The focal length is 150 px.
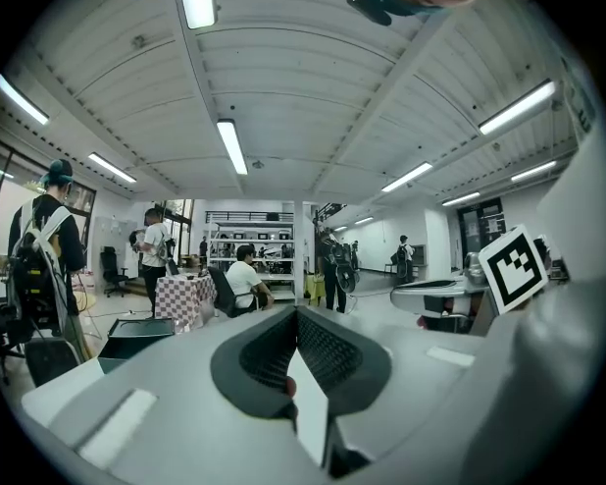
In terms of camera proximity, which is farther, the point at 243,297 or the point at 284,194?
the point at 284,194

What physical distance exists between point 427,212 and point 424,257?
1342 mm

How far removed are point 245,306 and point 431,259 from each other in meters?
4.822

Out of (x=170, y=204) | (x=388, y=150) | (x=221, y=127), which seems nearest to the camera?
(x=221, y=127)

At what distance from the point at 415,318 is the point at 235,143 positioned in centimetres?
380.1

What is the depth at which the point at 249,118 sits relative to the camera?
1.515 metres

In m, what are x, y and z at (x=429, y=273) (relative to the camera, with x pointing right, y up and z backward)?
(3.626, -0.912, -3.482)

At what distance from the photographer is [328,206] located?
625.8 cm

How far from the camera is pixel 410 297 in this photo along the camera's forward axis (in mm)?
156

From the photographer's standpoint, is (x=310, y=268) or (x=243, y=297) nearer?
(x=243, y=297)

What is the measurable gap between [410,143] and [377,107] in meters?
1.189

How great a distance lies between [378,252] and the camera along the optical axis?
548.6 cm

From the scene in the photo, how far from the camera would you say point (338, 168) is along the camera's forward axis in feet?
9.330

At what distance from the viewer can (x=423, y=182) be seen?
3040 mm

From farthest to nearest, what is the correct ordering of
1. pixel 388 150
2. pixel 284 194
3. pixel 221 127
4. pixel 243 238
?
pixel 284 194, pixel 243 238, pixel 388 150, pixel 221 127

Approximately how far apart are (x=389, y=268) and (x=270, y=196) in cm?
469.3

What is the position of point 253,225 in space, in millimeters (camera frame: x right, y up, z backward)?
(-1159, 399, -3333)

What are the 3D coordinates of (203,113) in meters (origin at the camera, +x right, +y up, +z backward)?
(-1.072, 1.398, -1.077)

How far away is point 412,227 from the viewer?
410.7cm

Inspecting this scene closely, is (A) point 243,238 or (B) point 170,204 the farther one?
(B) point 170,204

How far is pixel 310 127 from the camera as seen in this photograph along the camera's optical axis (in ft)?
5.781

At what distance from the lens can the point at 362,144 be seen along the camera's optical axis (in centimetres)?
208.3

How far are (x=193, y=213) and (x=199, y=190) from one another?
296.0cm
